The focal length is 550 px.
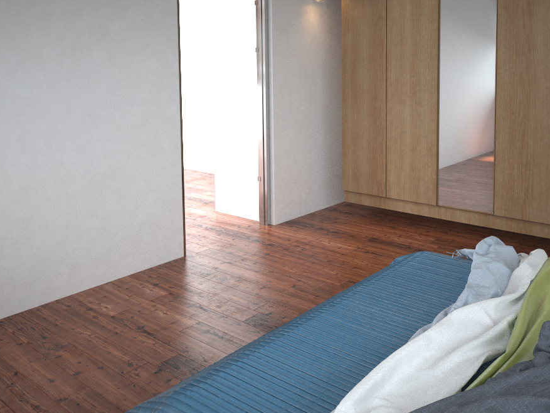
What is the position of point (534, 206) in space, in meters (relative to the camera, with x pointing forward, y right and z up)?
(3.74, 1.77, 0.00)

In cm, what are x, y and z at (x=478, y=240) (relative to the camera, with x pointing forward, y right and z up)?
(412, 151, -25)

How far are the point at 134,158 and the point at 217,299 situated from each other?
102cm

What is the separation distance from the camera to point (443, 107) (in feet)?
13.2

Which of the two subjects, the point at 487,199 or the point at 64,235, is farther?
the point at 487,199

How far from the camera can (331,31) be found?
4787 millimetres

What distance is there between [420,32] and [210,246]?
225 centimetres

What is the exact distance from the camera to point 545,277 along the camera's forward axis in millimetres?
2398

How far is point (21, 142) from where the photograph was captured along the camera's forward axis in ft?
9.64

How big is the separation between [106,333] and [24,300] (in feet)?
1.96

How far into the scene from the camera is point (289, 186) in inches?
184

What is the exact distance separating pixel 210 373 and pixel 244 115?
9.76ft

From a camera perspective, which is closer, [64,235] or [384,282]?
[384,282]

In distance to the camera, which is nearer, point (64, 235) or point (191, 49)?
point (64, 235)

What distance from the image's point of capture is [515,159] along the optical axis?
12.3 feet

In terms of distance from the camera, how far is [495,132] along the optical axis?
381 centimetres

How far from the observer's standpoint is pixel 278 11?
4.23 meters

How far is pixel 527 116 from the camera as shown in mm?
3627

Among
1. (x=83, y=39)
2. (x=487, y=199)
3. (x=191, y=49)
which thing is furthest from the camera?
(x=191, y=49)

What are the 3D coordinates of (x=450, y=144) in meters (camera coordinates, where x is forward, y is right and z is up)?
(4.06, 1.32, 0.46)

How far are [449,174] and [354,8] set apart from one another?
1547 millimetres

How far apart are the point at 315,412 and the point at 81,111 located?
2.21m

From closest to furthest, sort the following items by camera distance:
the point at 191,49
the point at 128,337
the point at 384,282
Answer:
the point at 384,282
the point at 128,337
the point at 191,49
